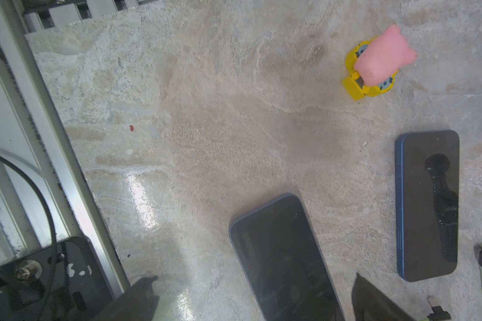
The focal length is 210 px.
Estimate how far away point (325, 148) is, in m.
0.201
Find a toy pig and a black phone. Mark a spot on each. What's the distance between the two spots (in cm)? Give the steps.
Toy pig: at (388, 54), depth ≈ 16.7 cm
Black phone: at (272, 236), depth ≈ 18.2 cm
Gap across the image ≈ 16.9 cm
Depth gap = 18.2 - 16.7 = 1.5 cm
Total distance = √(gap across the image² + depth gap²) = √(16.9² + 1.5²) = 17.0 cm
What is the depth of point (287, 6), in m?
0.190
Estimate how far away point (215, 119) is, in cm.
18.2
